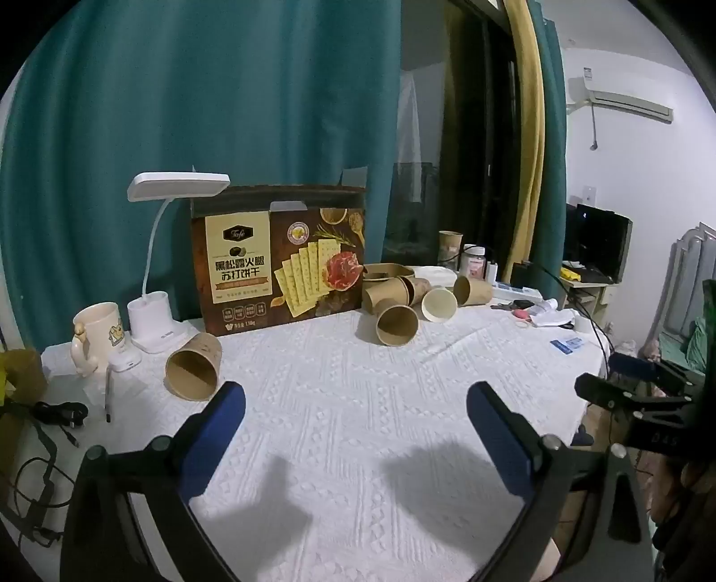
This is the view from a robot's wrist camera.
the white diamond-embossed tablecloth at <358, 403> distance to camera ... 33.6 cm.
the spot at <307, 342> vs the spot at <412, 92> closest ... The spot at <307, 342>.
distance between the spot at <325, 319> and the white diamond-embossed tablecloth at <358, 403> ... 24.3 cm.
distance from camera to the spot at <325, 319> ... 54.9 cm.
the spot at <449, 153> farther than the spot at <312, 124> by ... 69.5 cm.
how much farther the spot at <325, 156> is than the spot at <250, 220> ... 14.4 cm.
